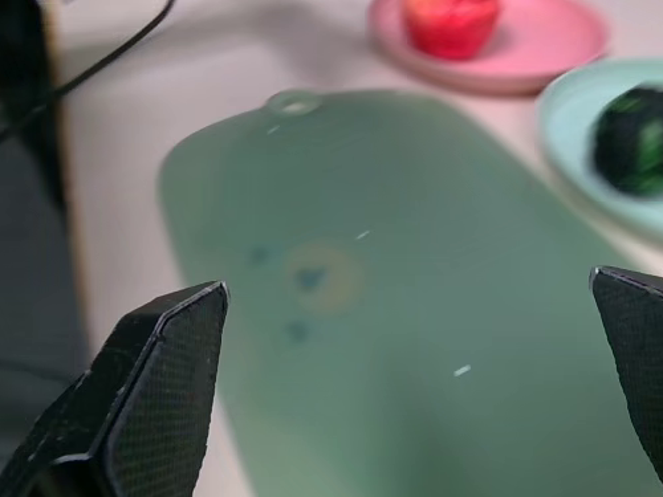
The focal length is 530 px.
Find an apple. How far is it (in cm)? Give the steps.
Pixel: (451, 3)
Edge pixels: (405, 1), (500, 6)
Size in the image = √((500 − 405)² + (6 − 1)²) = 95 px
Physical size ≈ 7.6 cm
Depth = focal length × physical size ÷ size in the image = 530 × 7.6 ÷ 95 = 42.4 cm
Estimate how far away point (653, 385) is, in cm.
8.1
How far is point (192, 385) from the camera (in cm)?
8.0
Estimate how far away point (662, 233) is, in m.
0.287
